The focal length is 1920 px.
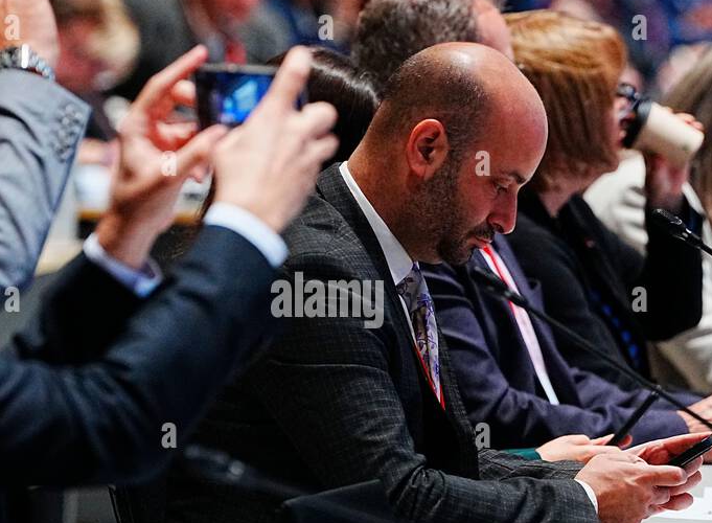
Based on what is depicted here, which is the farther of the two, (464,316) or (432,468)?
(464,316)

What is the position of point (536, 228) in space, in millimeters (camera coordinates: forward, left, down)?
(3416, -320, -58)

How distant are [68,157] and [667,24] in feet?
27.3

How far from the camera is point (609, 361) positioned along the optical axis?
2.28m

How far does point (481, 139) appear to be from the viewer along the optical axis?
2540mm

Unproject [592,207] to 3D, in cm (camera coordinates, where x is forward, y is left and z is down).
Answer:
(381, -47, -11)

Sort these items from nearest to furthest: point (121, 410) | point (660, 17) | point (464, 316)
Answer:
1. point (121, 410)
2. point (464, 316)
3. point (660, 17)

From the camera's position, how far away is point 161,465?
1741mm

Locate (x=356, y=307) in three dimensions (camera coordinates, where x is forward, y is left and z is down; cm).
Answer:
(244, 0, 6)

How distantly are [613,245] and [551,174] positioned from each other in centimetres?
36

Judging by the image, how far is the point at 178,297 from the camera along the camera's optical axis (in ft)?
5.53

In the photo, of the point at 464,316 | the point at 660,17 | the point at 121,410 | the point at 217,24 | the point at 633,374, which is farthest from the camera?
the point at 660,17

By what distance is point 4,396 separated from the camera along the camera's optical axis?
1.61 meters

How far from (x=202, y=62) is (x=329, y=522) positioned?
56cm

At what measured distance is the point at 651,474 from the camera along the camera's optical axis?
2.47 metres

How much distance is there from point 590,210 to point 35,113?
1636mm

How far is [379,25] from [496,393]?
656mm

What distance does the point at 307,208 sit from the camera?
2.58 metres

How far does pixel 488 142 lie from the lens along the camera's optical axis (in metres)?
2.54

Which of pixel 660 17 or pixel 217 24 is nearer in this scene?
pixel 217 24

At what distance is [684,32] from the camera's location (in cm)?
1001

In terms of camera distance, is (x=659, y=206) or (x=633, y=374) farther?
(x=659, y=206)

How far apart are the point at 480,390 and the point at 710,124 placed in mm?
1208
